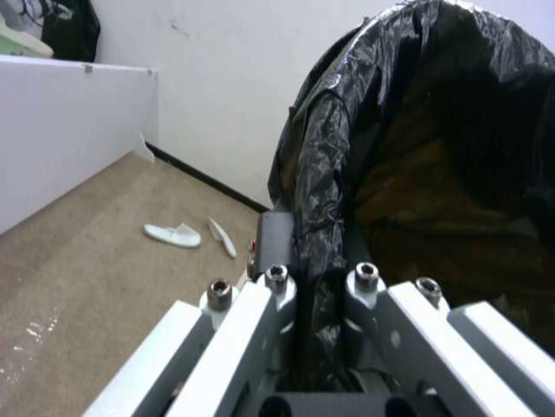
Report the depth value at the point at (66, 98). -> 3 feet
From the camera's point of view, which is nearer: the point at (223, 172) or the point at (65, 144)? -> The point at (65, 144)
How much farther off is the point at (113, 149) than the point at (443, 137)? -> 4 feet
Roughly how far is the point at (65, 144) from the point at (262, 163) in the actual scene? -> 4 feet
